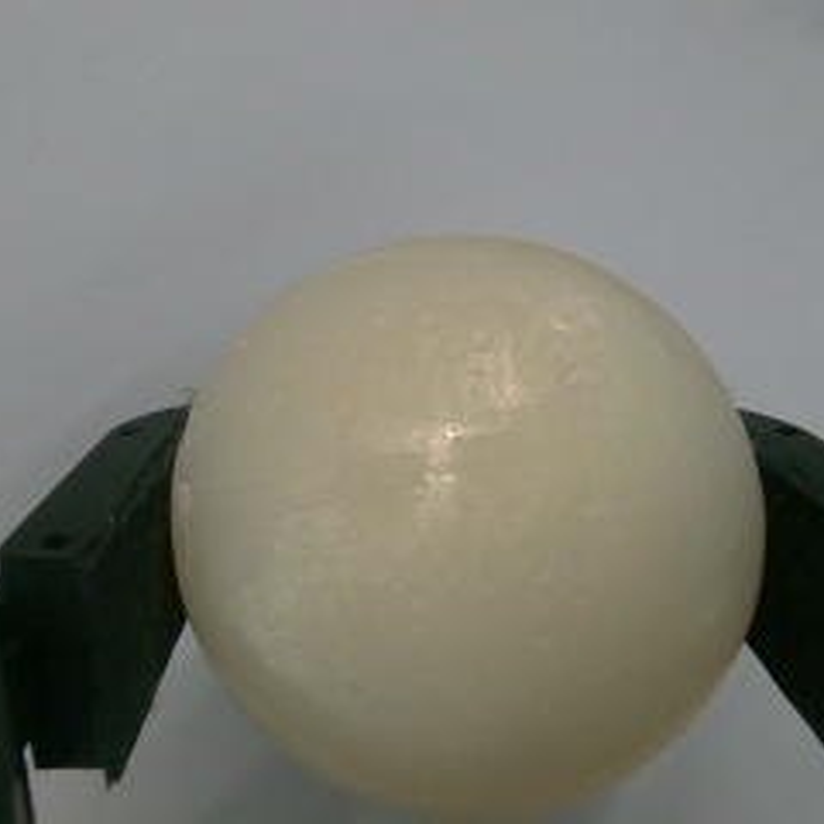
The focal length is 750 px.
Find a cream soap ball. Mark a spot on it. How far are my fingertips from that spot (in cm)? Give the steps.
Where the fingertips would meet: pixel (434, 461), depth: about 11.4 cm
Cream soap ball: pixel (468, 513), depth: about 6.7 cm
Ahead = object depth - fingertip depth = 6.7 - 11.4 = -4.7 cm
Right of the fingertips: about -0.1 cm
Down from the fingertips: about 0.2 cm
Straight-line distance = sqrt(ahead^2 + right^2 + down^2) = sqrt((-4.7)^2 + (-0.1)^2 + 0.2^2) = 4.7 cm
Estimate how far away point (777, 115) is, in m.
0.200
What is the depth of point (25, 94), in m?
0.200
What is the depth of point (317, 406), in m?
0.073
